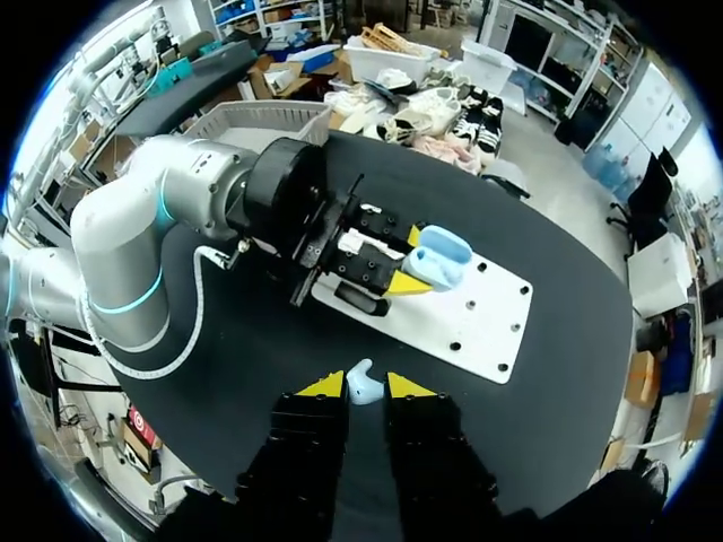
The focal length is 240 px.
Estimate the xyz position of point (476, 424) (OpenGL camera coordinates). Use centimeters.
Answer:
(15.0, -19.3, -26.0)

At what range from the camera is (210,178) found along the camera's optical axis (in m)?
0.14

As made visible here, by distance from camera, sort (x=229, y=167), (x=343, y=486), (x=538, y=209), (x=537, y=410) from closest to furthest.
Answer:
1. (x=229, y=167)
2. (x=343, y=486)
3. (x=537, y=410)
4. (x=538, y=209)

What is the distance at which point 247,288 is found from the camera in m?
0.32

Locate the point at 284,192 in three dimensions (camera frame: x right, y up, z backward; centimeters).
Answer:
(-4.9, 5.4, -12.8)

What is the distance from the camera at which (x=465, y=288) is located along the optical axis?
0.31m

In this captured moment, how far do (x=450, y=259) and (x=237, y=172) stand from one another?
190mm

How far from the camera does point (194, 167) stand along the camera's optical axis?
0.14 m

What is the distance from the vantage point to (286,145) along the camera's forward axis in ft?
0.42

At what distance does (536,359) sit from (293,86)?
1921 mm

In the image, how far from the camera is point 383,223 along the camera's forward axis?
0.20m

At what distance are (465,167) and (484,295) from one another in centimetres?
49.2

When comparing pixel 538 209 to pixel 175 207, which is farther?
pixel 538 209

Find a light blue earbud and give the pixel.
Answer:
(359, 385)

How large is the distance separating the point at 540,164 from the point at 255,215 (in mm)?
2300

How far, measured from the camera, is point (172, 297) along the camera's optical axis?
0.31m

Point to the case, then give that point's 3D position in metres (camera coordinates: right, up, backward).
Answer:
(440,258), at (0.061, 0.021, -0.190)

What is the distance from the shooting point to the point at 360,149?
40.6 cm

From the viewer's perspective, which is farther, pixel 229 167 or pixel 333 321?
pixel 333 321
